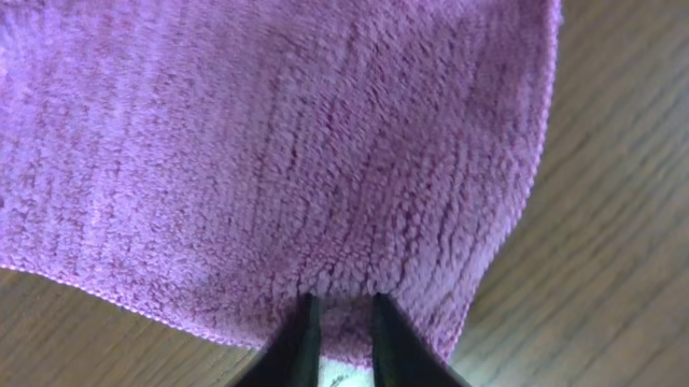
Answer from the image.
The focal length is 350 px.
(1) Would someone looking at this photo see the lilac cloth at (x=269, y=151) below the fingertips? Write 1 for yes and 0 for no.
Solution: 0
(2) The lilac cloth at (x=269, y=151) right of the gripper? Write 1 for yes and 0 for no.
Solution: 0
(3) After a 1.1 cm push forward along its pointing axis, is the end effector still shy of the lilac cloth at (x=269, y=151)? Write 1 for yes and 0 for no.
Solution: 1
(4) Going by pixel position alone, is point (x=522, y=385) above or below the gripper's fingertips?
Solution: below
